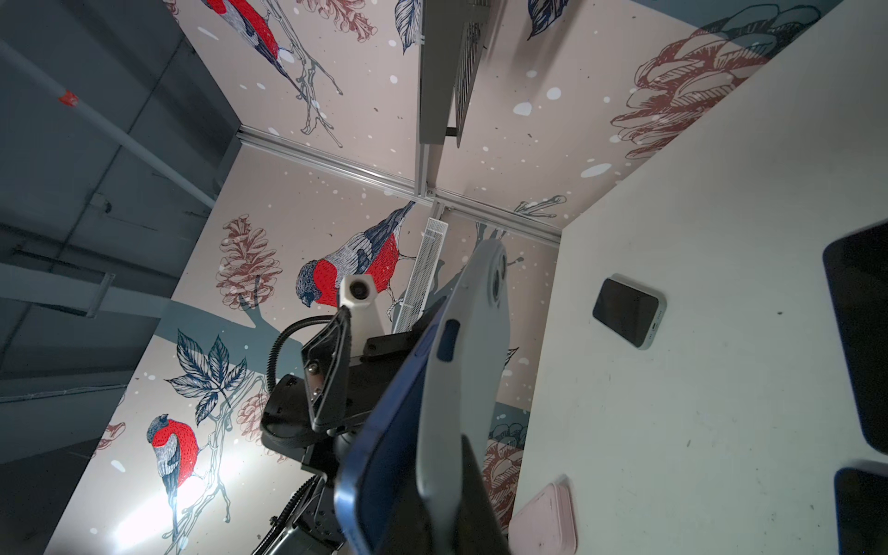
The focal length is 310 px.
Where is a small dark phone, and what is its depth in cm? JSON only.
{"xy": [627, 312], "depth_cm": 48.1}
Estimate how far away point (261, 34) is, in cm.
58.5
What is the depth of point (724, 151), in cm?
39.5
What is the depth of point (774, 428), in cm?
26.6
